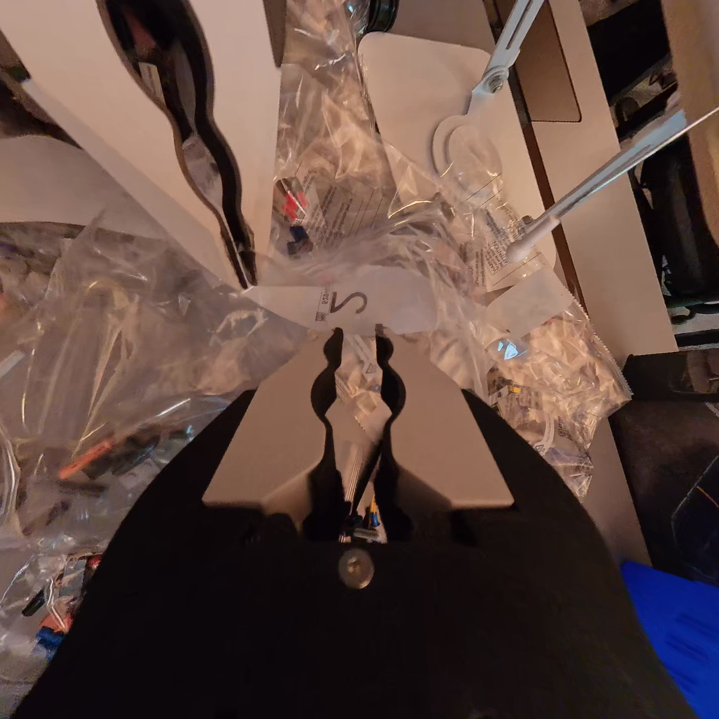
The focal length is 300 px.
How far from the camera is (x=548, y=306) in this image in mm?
254

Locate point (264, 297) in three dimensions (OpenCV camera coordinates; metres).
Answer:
(-0.040, -0.026, 0.126)

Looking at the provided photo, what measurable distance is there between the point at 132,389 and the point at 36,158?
0.111 meters

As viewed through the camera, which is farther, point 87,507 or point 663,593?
point 663,593

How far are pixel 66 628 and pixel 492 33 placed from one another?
0.561 m

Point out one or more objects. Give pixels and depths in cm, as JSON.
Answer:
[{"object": "strip", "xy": [350, 303], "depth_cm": 14.2}, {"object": "pale board", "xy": [420, 97], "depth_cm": 25.7}]

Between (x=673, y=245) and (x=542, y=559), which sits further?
(x=673, y=245)

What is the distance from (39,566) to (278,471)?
16.7cm

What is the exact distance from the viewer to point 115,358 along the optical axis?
16.2 cm

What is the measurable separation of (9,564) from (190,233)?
7.00 inches

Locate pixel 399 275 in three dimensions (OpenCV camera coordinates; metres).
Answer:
(0.020, -0.043, 0.153)

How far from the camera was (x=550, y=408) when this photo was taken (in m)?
0.255

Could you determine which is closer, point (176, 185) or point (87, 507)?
point (176, 185)

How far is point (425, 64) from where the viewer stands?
263 mm

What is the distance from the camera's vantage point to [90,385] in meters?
0.156

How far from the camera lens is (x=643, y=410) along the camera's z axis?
295mm

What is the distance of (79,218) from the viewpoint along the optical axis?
0.460 feet

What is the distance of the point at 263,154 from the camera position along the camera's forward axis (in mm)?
95
